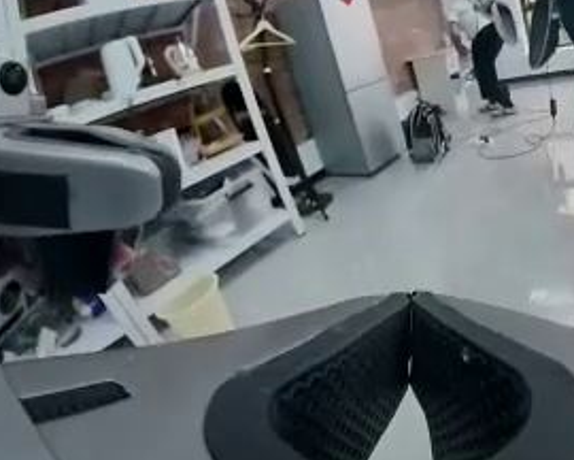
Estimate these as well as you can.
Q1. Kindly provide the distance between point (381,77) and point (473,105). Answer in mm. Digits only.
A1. 1582

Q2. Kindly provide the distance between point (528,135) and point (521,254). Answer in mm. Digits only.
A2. 1394

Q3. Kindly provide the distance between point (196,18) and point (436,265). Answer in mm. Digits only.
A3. 1882

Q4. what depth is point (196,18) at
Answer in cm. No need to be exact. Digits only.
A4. 172

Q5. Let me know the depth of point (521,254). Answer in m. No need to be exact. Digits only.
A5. 1.02

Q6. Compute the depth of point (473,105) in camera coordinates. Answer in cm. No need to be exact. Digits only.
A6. 300

